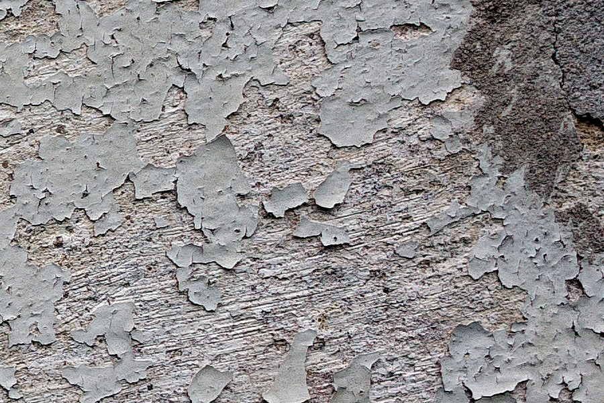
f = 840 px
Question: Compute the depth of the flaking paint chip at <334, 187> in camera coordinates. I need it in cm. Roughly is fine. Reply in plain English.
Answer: From where the picture was taken, the flaking paint chip at <334, 187> is about 78 centimeters away.

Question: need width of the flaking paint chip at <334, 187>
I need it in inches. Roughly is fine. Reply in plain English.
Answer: The flaking paint chip at <334, 187> is roughly 1 inch across.

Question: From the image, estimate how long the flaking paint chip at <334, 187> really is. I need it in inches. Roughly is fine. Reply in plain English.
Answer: At its longest, the flaking paint chip at <334, 187> measures roughly 2 inches.

